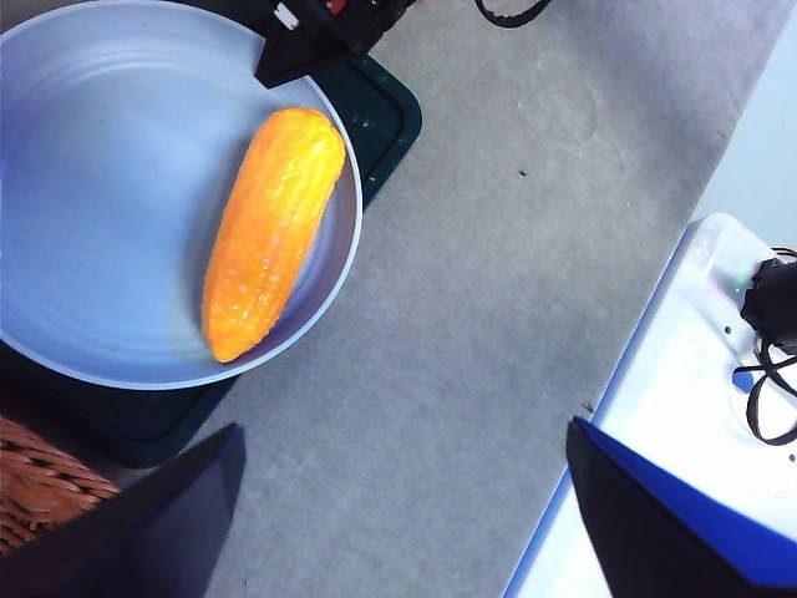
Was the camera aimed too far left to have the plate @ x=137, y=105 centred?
No

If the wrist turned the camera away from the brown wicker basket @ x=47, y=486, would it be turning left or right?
Right

